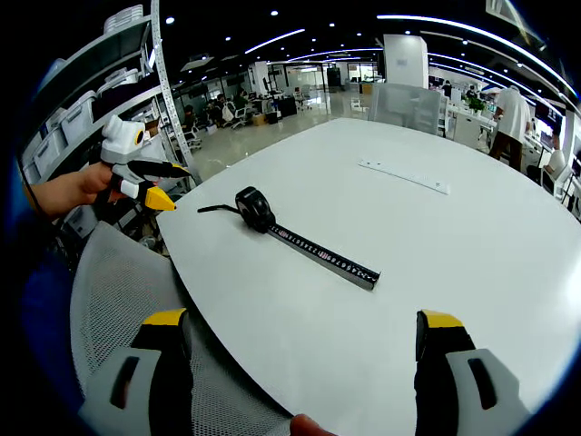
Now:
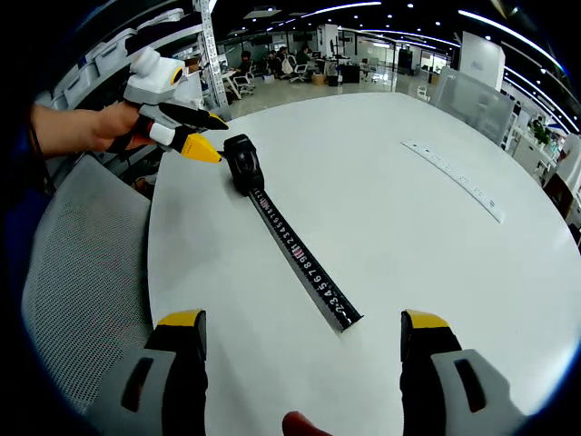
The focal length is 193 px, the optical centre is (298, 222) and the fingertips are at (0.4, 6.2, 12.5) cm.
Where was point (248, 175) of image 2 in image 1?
[264, 217]
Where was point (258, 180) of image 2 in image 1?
[271, 219]
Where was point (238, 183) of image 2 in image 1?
[256, 225]
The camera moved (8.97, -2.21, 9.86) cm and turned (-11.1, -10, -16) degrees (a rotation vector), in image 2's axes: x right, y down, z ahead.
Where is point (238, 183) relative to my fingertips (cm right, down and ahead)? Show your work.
Same point in image 1: (256, 225)
Lens distortion: small
Without the rotation = (256, 225) rotated by (11.1, 10, 16) degrees = (296, 181)
Parallax in x = 296 - 238 = 58 px
Pixels from centre = 296 - 298 = -2 px
Depth = (focal length * move right - pixels from centre * move ahead) / parallax = (193 * 8.97 - (-2) * 9.86) / 58 = (1731.21 - (-19.72)) / 58 = 1750.93 / 58 = 30.2 cm
Right of the camera ≈ -9.9 cm
Down from the camera ≈ -6.4 cm
Offset = (right, down, depth) - fingertips = (-9.9, -6.4, 30.2) - (0.4, 6.2, 12.5) = (-10.3, -12.6, 17.7) cm
Between the fingers? no
